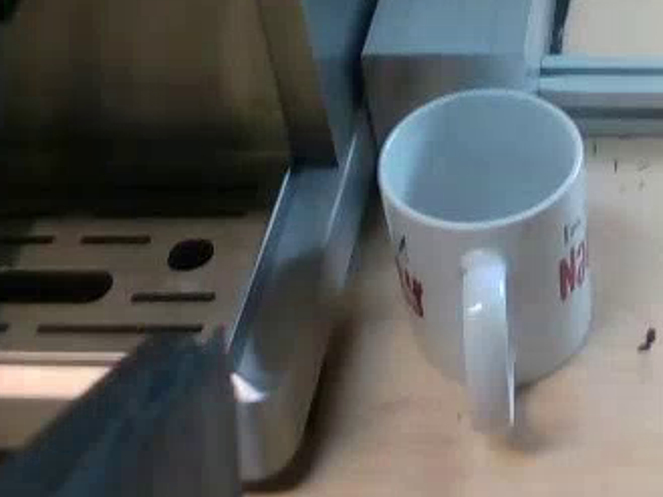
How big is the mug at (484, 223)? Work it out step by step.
Real size: about 14.0 cm
Edges: (477, 90), (497, 432)
Size in the image = sqrt((497 - 477)^2 + (432 - 90)^2) = 343 px
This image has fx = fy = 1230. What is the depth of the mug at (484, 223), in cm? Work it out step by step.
Depth = focal length * real size / size in the image = 1230 * 14.0 / 343 = 50.2 cm
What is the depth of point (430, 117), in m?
0.509
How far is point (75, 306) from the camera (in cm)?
49.1
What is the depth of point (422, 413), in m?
0.507
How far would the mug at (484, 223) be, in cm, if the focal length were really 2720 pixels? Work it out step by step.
Depth = focal length * real size / size in the image = 2720 * 14.0 / 343 = 111.0 cm
